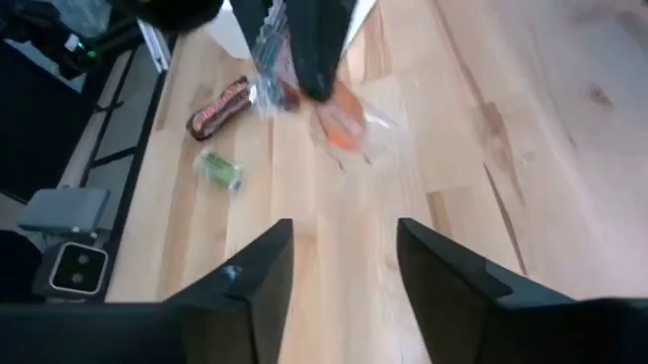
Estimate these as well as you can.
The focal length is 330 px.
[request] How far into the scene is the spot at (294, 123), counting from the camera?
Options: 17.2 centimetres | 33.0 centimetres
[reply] 33.0 centimetres
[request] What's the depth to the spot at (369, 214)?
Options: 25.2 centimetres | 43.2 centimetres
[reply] 25.2 centimetres
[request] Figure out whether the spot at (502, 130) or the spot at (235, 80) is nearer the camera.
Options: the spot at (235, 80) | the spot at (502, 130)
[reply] the spot at (502, 130)
